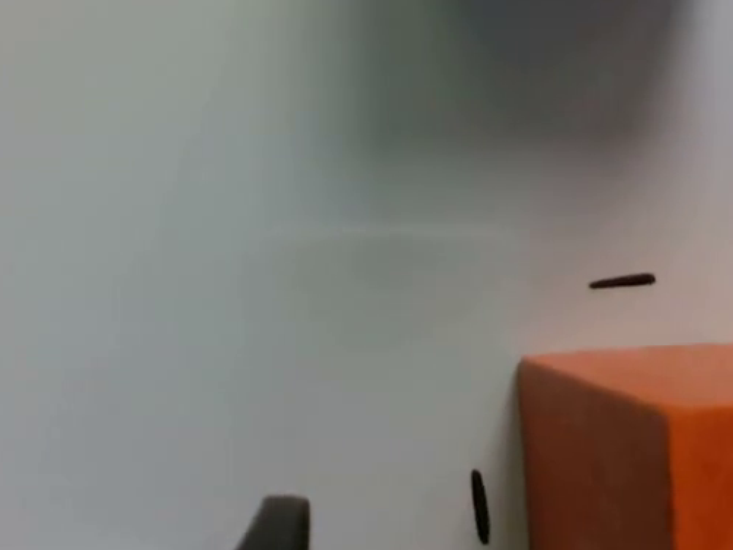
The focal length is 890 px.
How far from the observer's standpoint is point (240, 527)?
0.437 feet

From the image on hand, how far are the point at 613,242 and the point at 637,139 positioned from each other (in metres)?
0.016

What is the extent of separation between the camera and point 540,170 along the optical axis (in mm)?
140

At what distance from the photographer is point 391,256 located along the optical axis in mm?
137

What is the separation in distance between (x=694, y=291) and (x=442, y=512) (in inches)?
2.08

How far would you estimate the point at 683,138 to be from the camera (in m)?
0.143

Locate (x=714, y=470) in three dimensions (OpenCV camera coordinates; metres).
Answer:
(0.034, 0.019, 0.089)

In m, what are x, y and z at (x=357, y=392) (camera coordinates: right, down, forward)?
(-0.001, 0.018, 0.136)

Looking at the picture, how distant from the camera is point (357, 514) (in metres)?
0.136

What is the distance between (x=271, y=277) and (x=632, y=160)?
0.059 metres

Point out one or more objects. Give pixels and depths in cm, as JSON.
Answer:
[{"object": "orange cube", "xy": [670, 498], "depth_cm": 8.9}]

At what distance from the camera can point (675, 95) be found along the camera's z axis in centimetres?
14.3

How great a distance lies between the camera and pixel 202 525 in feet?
0.434

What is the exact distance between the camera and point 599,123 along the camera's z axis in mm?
141

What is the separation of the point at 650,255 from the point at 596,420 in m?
0.044
